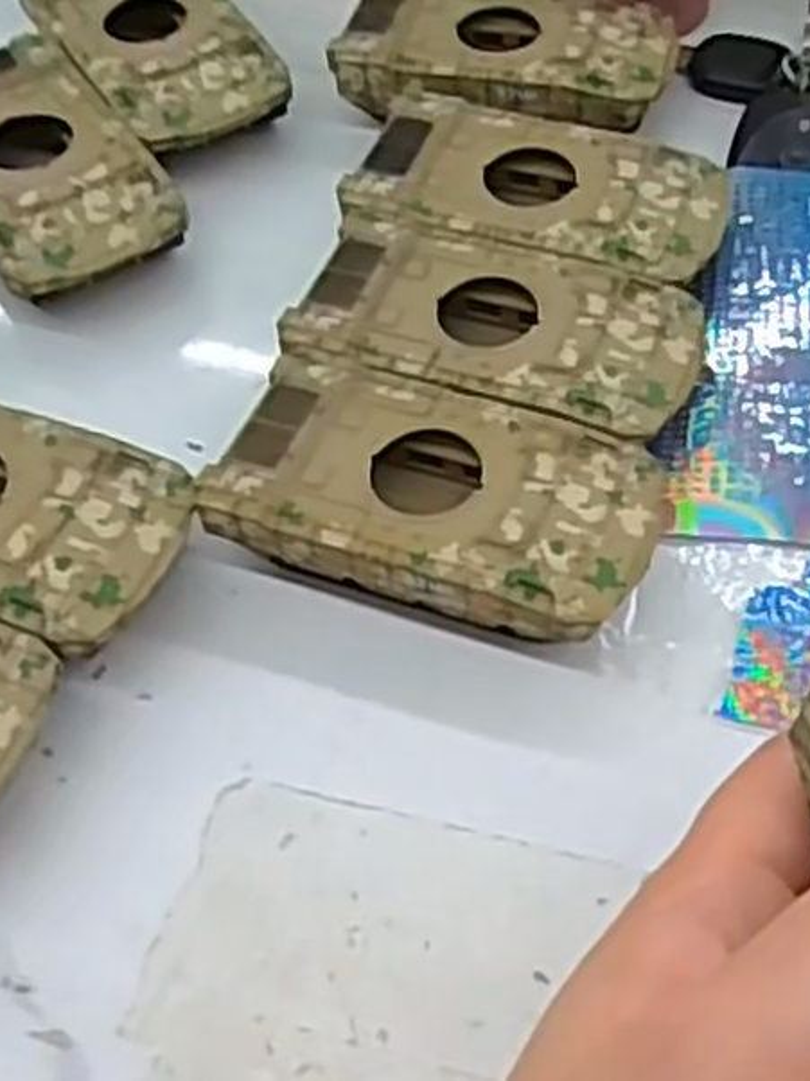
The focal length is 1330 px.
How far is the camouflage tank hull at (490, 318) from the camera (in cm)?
33.2
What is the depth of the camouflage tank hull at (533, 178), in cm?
35.9
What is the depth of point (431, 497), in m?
0.290
